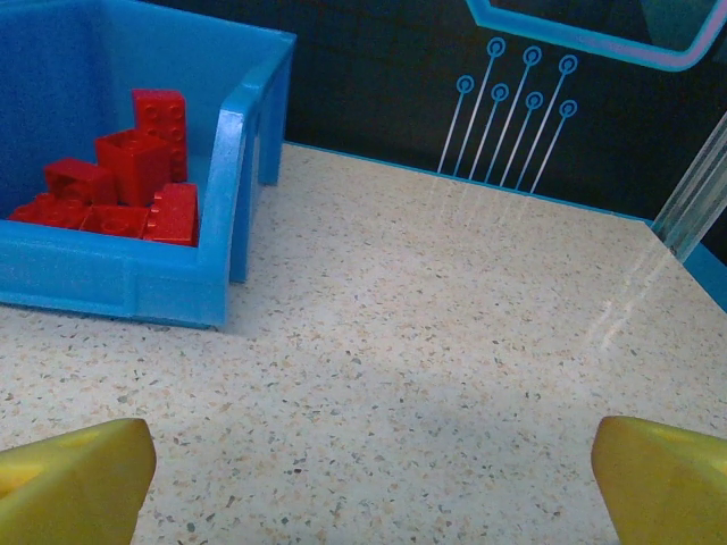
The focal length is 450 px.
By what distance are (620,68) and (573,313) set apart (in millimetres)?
282

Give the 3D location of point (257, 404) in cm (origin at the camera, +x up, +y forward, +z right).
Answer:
(-5.8, 20.3, -4.9)

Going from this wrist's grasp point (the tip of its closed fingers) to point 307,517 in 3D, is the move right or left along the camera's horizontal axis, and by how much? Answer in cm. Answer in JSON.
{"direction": "left", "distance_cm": 2.3}

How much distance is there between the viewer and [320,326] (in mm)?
252

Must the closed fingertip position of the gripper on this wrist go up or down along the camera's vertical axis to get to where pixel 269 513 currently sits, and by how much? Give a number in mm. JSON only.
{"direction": "down", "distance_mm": 54}

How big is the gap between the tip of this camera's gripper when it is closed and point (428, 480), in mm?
113

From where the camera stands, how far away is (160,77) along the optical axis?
33.0 centimetres

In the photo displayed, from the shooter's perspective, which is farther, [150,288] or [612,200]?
[612,200]

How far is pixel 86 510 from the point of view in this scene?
0.073 m

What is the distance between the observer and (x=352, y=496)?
0.177m

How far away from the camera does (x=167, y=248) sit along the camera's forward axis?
0.190 meters

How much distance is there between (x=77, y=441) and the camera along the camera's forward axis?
0.259 ft

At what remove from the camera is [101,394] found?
19.1 cm

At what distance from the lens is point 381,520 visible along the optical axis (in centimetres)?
17.2

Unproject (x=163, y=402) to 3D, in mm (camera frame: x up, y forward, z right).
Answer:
(-55, 194, -89)

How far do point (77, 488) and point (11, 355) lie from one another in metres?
0.169

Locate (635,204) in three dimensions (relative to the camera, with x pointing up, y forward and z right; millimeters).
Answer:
(84, 513, 315)

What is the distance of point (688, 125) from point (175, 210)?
0.506 m

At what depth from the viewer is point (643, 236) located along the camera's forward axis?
1.470ft

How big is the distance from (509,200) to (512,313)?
193 mm

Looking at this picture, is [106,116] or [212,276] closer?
[212,276]

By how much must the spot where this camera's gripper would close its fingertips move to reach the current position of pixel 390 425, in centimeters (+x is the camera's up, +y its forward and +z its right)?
(-3.5, 11.5, 1.0)

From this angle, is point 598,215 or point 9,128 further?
point 598,215

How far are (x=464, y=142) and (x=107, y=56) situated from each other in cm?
33.9

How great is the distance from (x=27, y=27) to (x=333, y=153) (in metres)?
0.264

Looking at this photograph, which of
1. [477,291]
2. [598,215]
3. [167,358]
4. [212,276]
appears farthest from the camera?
[598,215]

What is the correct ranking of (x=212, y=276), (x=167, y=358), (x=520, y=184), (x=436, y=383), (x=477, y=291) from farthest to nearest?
1. (x=520, y=184)
2. (x=477, y=291)
3. (x=436, y=383)
4. (x=167, y=358)
5. (x=212, y=276)
